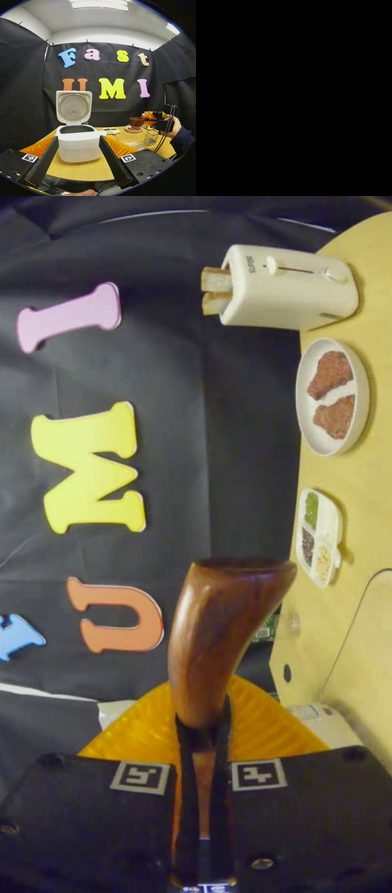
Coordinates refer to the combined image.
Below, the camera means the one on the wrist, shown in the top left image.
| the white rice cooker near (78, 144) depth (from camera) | 26.3 centimetres. |
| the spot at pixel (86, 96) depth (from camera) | 55.4 centimetres. |
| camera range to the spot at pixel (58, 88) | 98.1 centimetres. |
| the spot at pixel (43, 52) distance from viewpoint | 90.5 centimetres. |
